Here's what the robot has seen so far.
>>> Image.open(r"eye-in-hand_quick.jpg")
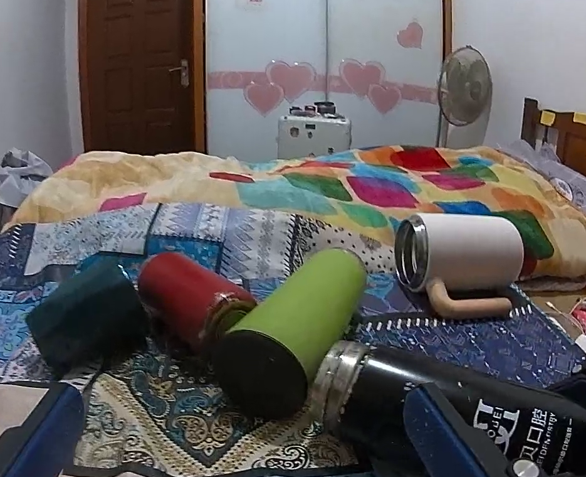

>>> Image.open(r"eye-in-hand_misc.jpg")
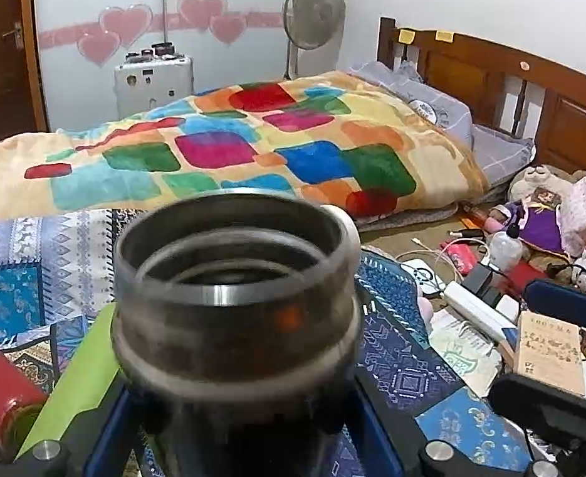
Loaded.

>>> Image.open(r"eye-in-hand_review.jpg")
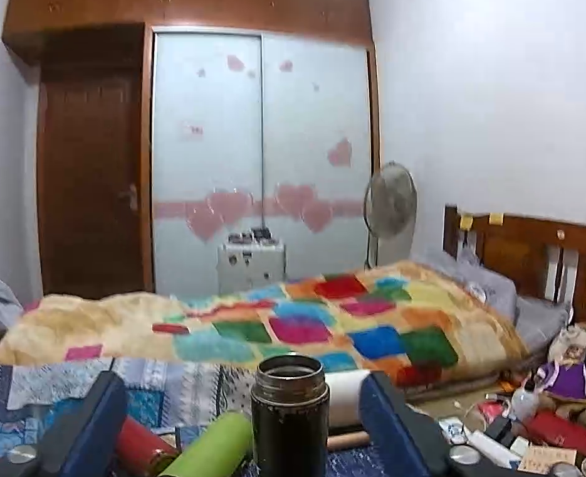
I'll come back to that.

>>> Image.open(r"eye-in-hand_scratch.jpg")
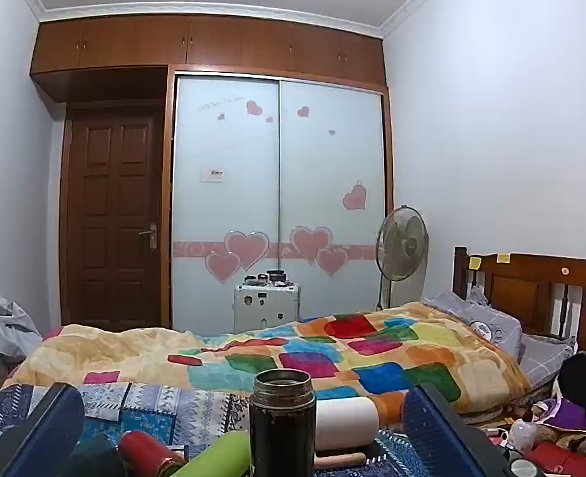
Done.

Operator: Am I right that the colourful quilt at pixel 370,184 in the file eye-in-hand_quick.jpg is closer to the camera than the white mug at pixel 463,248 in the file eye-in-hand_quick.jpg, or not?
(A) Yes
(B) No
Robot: B
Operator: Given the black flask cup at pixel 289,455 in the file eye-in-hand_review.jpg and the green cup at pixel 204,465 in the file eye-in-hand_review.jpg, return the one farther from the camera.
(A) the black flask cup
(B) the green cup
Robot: B
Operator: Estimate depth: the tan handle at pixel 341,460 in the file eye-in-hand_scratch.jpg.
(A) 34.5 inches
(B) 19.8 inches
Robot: B
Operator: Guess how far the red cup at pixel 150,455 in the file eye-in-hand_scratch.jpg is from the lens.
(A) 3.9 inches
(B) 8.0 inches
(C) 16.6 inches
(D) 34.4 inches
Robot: C
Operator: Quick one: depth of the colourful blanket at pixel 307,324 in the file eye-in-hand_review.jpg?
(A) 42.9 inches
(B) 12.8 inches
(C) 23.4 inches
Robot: A
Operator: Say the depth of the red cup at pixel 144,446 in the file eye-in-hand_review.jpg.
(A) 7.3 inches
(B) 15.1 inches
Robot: B
